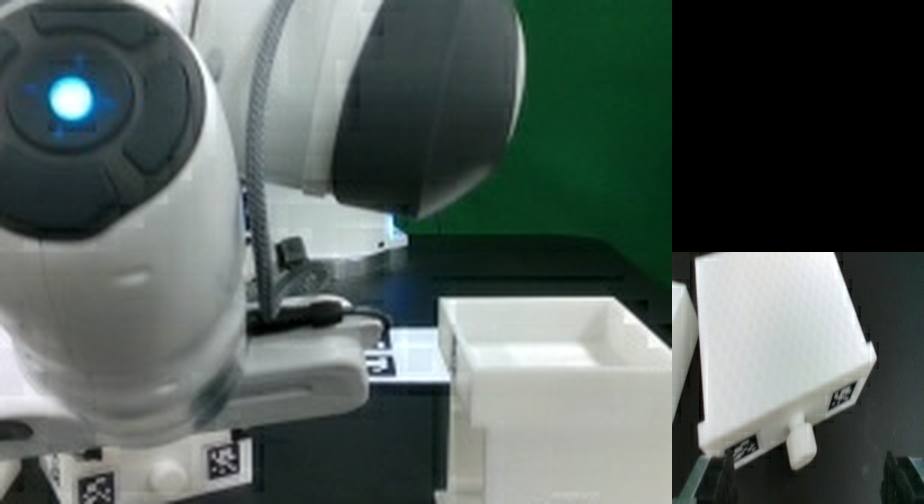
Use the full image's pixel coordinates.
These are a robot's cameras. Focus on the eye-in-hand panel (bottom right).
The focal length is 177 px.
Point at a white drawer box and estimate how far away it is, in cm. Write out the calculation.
Position in the image: (779, 348)
Opposite edges: (701, 362), (875, 358)
Size in the image = sqrt((875 - 701)^2 + (362 - 358)^2) = 174 px
Actual size ≈ 11.4 cm
Depth = focal length * actual size / size in the image = 177 * 11.4 / 174 = 11.6 cm
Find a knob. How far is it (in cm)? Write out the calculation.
Position in the image: (799, 443)
Opposite edges: (785, 443), (814, 438)
Size in the image = sqrt((814 - 785)^2 + (443 - 438)^2) = 29 px
Actual size ≈ 2.0 cm
Depth = focal length * actual size / size in the image = 177 * 2.0 / 29 = 12.2 cm
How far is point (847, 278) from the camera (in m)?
0.195
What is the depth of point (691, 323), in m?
0.147
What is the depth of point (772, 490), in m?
0.131
